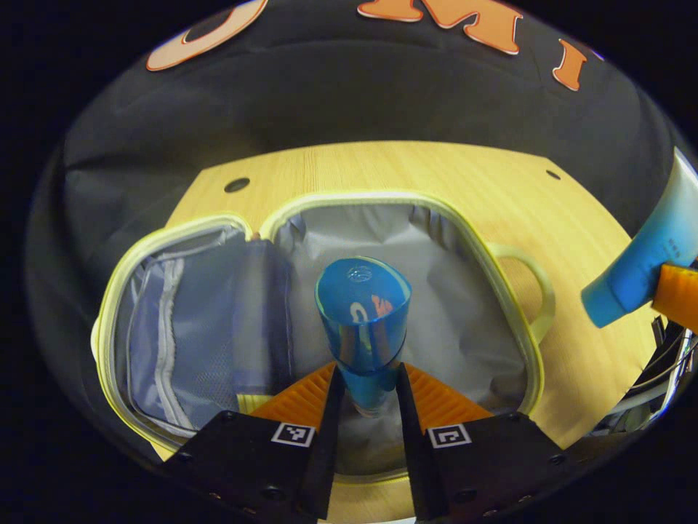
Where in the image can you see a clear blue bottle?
(363, 320)

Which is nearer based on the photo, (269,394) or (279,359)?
(269,394)

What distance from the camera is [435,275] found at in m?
0.25

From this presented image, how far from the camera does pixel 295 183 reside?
16.01 inches

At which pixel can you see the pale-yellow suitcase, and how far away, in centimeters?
(525,335), 14.6 centimeters

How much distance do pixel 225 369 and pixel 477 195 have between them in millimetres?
473

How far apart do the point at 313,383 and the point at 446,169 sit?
0.49 metres

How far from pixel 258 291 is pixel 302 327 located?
0.06 m

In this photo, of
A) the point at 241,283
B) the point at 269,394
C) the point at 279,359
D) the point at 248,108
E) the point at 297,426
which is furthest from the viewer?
the point at 248,108

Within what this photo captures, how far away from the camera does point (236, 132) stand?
397 mm

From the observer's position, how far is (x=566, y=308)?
211 millimetres

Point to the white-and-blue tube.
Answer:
(648, 255)

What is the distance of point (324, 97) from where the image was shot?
1.172 ft

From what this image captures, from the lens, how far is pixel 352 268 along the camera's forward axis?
84 millimetres

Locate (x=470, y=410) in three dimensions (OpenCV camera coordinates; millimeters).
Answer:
(52, 75, 71)

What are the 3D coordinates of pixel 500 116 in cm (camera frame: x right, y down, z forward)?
(38.7, -44.9, 39.4)

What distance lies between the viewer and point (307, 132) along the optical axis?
44.8cm

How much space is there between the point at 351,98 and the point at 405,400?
543 mm

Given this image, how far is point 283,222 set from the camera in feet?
0.81

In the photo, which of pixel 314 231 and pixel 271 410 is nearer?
pixel 271 410
